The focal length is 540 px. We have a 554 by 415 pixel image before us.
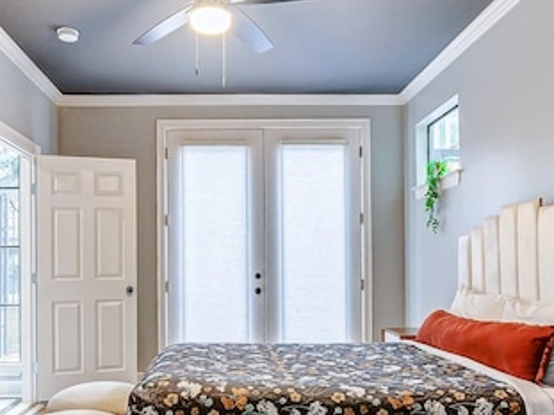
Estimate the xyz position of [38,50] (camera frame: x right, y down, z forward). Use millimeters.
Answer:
(-1735, -1141, 3715)

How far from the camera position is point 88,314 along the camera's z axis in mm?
4194

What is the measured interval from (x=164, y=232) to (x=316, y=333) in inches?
65.9

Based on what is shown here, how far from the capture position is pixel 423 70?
4.65 m

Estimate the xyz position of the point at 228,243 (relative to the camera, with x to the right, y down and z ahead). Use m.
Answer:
(-0.46, 0.33, 4.92)

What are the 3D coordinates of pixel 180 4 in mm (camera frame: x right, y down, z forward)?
(-589, -1202, 3212)

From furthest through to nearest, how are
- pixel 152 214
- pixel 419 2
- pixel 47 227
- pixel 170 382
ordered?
1. pixel 152 214
2. pixel 47 227
3. pixel 419 2
4. pixel 170 382

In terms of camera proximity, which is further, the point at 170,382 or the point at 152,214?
the point at 152,214

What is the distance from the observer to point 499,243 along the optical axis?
326 cm

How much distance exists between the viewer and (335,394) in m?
2.15

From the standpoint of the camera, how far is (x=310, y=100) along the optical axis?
514 centimetres

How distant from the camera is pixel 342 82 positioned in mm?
4854

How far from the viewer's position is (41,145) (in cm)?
429

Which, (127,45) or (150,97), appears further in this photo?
(150,97)

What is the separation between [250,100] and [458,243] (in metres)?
2.22

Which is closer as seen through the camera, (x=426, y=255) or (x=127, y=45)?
(x=127, y=45)

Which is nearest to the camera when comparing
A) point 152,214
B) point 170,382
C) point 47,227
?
point 170,382

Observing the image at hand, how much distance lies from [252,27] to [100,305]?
2.60 meters

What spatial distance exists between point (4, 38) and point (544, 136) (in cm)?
328

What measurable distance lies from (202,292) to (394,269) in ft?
5.82

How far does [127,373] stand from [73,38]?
2678mm

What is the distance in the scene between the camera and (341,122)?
17.0 feet

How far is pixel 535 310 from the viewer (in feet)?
8.95
